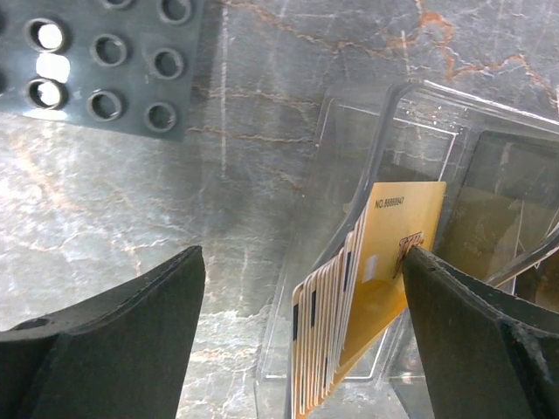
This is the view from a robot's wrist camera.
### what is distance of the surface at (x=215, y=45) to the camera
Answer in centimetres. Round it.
14 cm.

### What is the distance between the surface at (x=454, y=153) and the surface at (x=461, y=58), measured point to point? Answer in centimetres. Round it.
4 cm.

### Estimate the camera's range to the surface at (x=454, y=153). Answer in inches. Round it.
7 in.

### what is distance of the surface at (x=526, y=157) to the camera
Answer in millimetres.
159 mm.

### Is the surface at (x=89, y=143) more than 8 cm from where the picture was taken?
Yes.

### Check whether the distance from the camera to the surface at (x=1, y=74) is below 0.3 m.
Yes.

